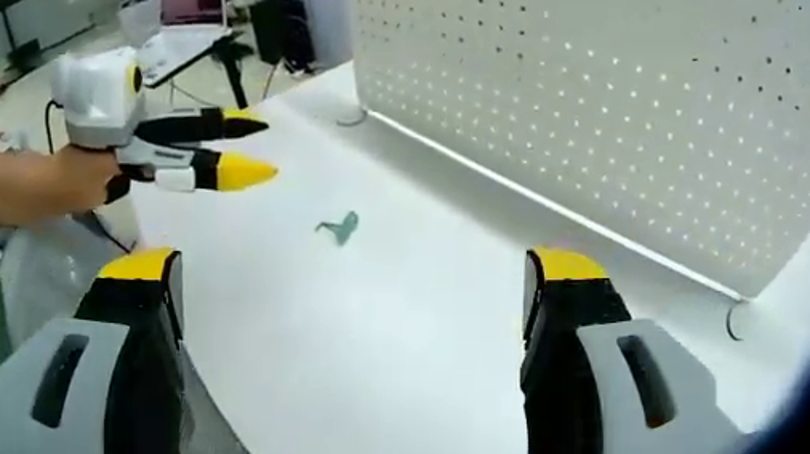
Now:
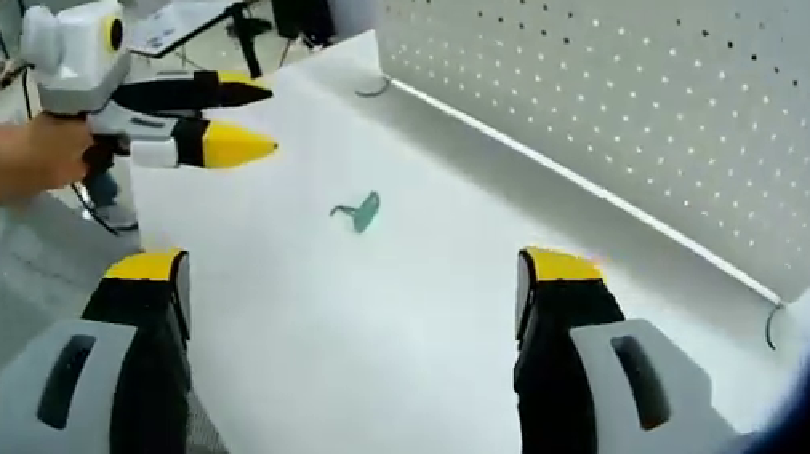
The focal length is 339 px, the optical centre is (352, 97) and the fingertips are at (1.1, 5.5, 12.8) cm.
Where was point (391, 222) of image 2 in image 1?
[369, 238]
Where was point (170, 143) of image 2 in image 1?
[189, 171]
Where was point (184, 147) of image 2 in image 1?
[201, 174]
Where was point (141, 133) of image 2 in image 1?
[165, 163]
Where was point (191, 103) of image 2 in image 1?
[200, 138]
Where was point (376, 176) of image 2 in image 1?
[356, 197]
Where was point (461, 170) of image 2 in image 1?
[431, 192]
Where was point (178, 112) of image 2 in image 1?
[190, 144]
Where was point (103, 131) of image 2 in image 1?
[129, 162]
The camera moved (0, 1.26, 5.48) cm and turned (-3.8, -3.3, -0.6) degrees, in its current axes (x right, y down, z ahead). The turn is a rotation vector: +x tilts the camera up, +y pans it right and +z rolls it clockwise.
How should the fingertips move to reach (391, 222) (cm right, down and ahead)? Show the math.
In image 1: (369, 238)
Lens distortion: too large to triangulate
Estimated depth ≈ 31.5 cm
Right of the camera ≈ 3.8 cm
Down from the camera ≈ 12.3 cm
From the fingertips = (right, down, depth) - fingertips = (3.8, 12.3, 31.5) - (1.1, 5.5, 12.8) = (2.7, 6.8, 18.7) cm
Between the fingers? no
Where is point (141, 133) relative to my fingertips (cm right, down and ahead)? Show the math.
In image 1: (165, 163)
Lens distortion: large, but it mostly cancels out here
With the camera's turn undone = (165, 163) rotated by (3.8, 3.3, 0.6) degrees = (191, 137)
Disparity in x = 191 - 141 = 50 px
Pixels from centre = 191 - 352 = -161 px
Depth = (focal length × move right - pixels from centre × move ahead) / disparity = (339 × 0 - (-161) × 5.48) / 50 = (0 - (-882.28)) / 50 = 882.28 / 50 = 17.6 cm
Right of the camera ≈ -12.8 cm
Down from the camera ≈ 2.2 cm
From the fingertips = (right, down, depth) - fingertips = (-12.8, 2.2, 17.6) - (1.1, 5.5, 12.8) = (-13.9, -3.3, 4.8) cm
Between the fingers? no
